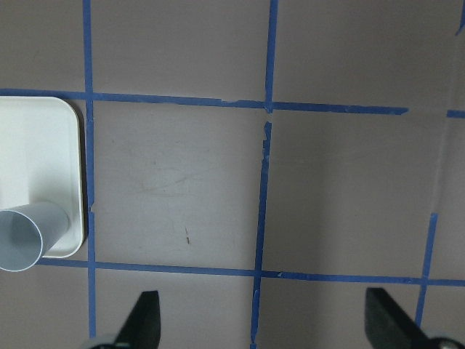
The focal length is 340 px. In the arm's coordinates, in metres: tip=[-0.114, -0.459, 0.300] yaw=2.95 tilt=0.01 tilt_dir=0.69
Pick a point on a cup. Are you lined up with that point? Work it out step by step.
Cup: pixel (27, 243)
Going straight down, the gripper lands at: (246, 190)
Offset right in the picture ≈ -0.292 m
Offset up in the picture ≈ -0.060 m
Picture right, in the arm's axes = (cos(yaw), sin(yaw)) = (cos(2.95), sin(2.95)) = (-0.982, 0.190)
Picture up, in the arm's axes = (-sin(yaw), cos(yaw)) = (-0.190, -0.982)
Move = offset right · picture right + offset up · picture up = -0.292 · (-0.982, 0.190) + (-0.060) · (-0.190, -0.982) = (0.298, 0.003) m
New position = tip + move = (-0.114, -0.459) + (0.298, 0.003) = (0.184, -0.456) m
Length of the move = √(0.298² + 0.003²) = 0.298 m
Lined up (within 0.02 m)? 0.298 ≥ 0.02, so no
